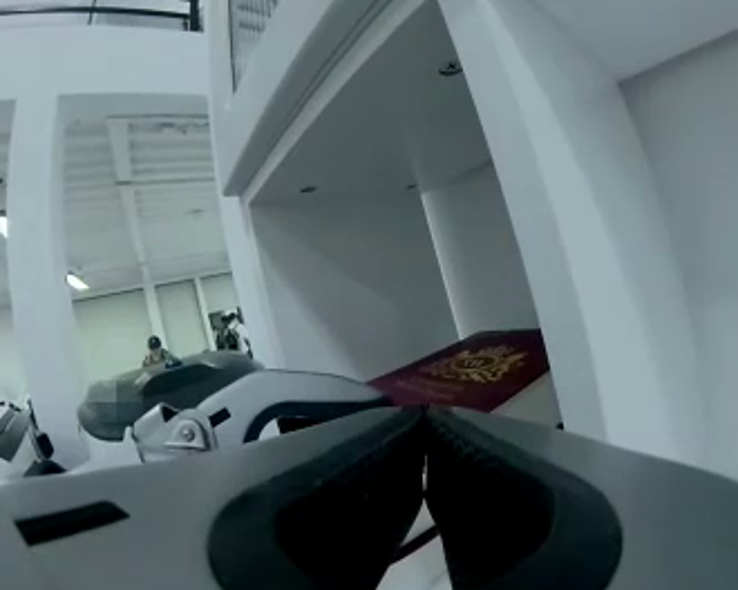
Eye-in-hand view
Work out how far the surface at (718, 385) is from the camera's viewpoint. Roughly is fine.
around 20 cm
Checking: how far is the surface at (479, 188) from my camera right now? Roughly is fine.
around 35 cm
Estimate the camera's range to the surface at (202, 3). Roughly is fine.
around 168 cm
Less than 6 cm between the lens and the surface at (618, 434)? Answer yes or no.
no
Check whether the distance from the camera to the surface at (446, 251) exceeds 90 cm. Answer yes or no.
no
